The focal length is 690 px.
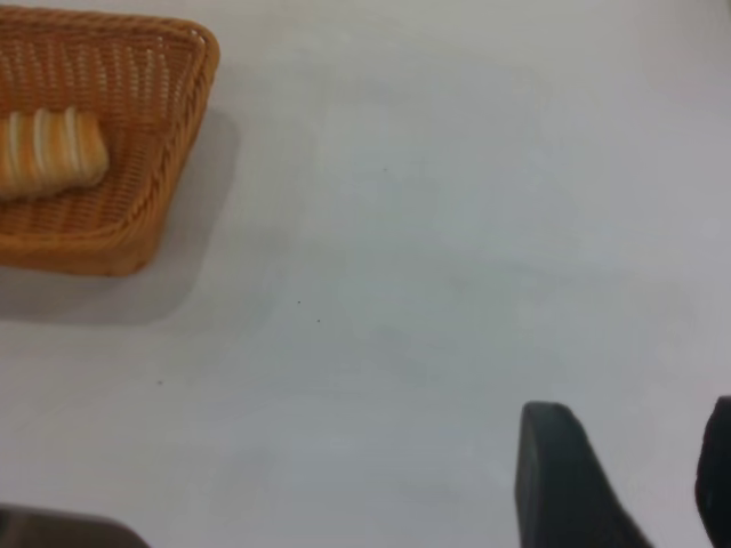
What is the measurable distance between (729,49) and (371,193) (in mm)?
358

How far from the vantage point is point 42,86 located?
53.0 centimetres

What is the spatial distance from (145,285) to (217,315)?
2.22 inches

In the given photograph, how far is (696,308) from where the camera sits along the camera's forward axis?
18.93 inches

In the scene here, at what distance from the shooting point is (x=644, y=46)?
24.33 inches

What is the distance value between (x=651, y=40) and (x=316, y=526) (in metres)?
0.506

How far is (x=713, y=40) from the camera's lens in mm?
625

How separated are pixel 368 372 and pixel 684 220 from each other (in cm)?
26.6

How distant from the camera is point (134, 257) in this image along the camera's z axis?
45.5cm

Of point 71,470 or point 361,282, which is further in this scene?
point 361,282

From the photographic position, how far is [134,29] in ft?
1.607

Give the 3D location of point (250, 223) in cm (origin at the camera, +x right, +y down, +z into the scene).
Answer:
(-8.0, -4.2, 51.0)

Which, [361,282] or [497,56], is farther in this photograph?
[497,56]

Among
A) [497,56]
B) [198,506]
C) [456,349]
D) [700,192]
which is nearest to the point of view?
[198,506]

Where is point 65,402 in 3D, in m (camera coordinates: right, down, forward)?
(-0.183, 0.076, 0.436)

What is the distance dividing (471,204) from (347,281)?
0.378 ft

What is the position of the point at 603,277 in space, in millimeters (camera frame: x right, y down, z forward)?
(172, -1, 492)

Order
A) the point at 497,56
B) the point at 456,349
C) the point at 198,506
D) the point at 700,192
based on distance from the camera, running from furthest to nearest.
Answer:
the point at 497,56, the point at 700,192, the point at 456,349, the point at 198,506

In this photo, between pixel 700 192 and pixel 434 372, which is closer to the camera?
pixel 434 372

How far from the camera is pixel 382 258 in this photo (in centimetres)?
49.7

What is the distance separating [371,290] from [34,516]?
246 mm

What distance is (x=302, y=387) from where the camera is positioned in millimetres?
445

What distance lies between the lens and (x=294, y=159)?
543 mm
